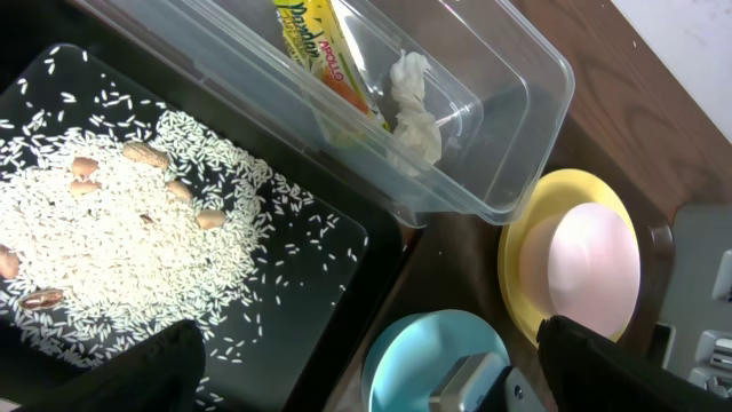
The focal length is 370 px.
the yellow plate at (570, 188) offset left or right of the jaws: 203 millimetres right.
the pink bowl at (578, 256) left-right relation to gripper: Right.
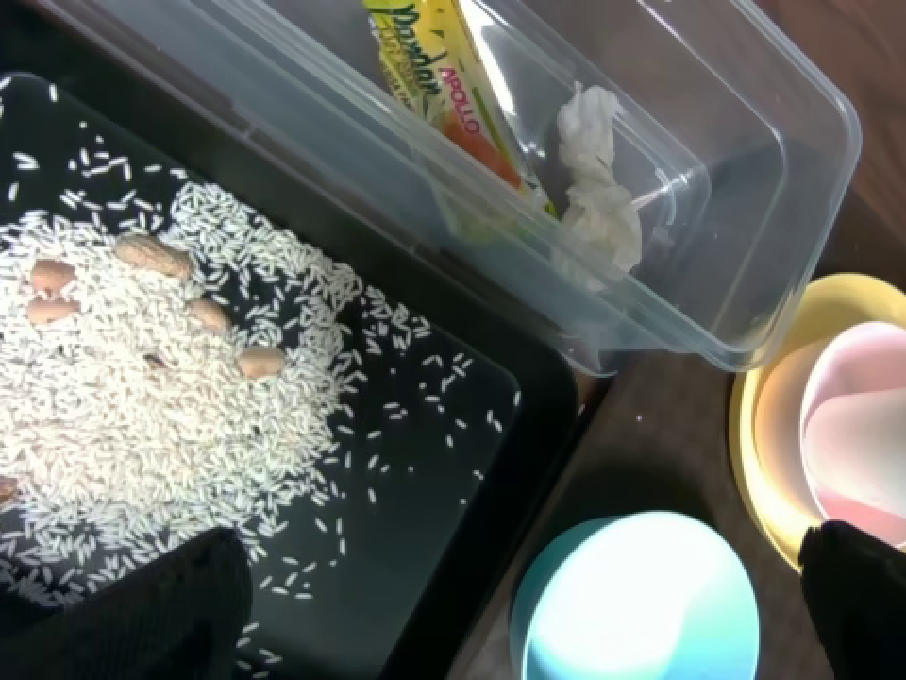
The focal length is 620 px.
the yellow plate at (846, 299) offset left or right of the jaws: 196 millimetres right.
